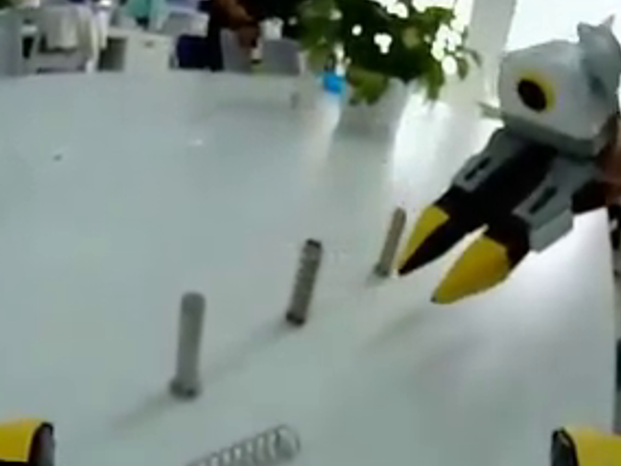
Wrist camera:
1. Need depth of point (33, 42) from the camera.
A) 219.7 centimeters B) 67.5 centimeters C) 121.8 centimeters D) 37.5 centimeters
A)
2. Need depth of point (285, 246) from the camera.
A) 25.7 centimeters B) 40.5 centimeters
B)
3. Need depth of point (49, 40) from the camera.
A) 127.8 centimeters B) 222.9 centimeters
B)
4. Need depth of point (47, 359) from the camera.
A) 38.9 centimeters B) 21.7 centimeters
B)
